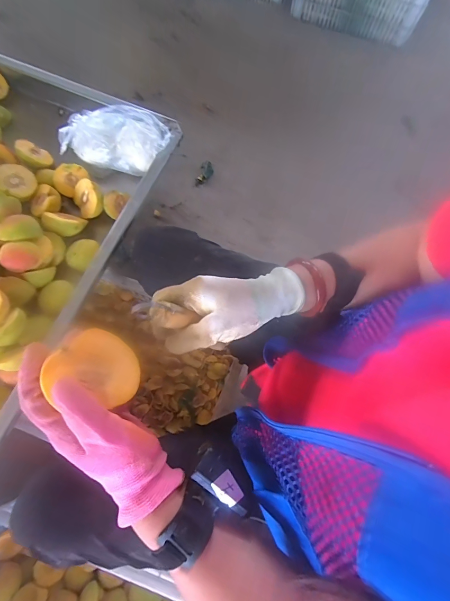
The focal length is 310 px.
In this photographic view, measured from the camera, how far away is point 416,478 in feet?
0.614

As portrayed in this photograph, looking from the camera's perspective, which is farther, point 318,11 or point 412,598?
point 318,11

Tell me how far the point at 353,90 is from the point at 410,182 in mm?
599

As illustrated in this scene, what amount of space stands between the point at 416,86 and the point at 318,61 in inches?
18.68

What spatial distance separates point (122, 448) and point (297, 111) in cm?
173.4

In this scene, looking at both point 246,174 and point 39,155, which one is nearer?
point 39,155

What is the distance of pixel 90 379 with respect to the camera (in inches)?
10.48

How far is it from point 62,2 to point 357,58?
3.957 feet

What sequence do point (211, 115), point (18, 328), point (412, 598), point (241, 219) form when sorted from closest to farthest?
point (412, 598), point (18, 328), point (241, 219), point (211, 115)

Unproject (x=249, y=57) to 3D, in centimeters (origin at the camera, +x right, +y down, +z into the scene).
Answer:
(11.1, -109.2, 140.8)

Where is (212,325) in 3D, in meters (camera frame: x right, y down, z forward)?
(-0.012, 0.024, 0.295)

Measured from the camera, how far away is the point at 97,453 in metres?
0.241

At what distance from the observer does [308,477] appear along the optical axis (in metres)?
0.244

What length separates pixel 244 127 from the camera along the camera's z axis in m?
1.309

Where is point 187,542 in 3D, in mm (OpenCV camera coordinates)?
(-31, 199, 257)

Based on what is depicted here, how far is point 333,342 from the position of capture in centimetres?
33.3

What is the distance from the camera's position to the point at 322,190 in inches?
43.46

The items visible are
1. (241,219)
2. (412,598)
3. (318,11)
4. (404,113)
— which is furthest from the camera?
(404,113)

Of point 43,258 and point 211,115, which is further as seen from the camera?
point 211,115

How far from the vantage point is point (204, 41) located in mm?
1356

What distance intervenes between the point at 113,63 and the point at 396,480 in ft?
5.355

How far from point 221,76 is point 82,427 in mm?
1626

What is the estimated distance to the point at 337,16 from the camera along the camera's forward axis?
128.2cm
